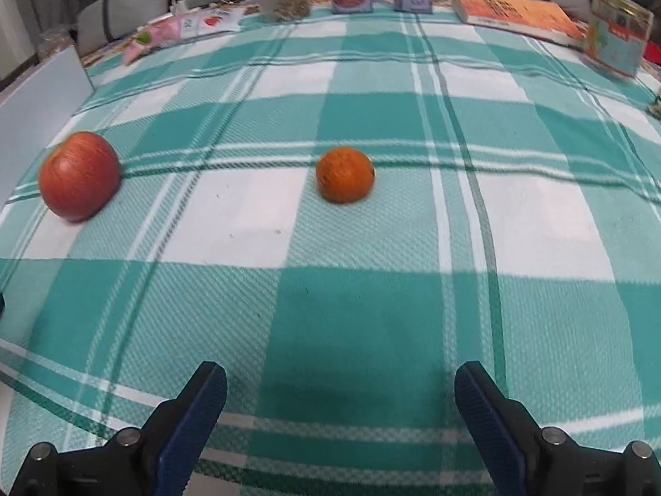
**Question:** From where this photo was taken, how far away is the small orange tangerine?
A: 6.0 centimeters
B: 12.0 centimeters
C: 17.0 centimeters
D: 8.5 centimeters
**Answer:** C: 17.0 centimeters

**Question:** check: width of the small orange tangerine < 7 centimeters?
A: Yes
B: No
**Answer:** A: Yes

